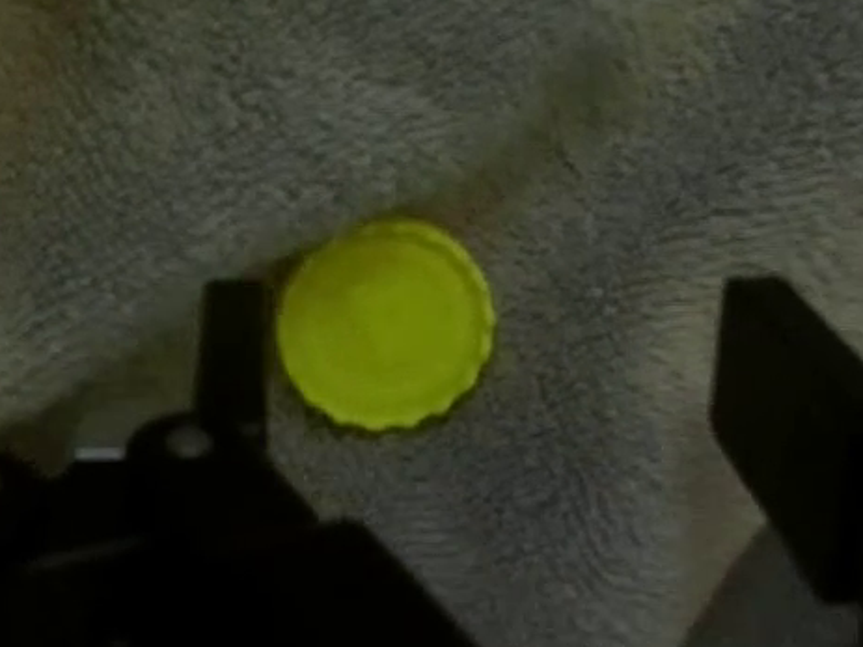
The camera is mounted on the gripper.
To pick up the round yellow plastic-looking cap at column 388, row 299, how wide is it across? ~3.0 cm.
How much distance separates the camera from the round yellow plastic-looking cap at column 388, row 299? ~18.9 cm.
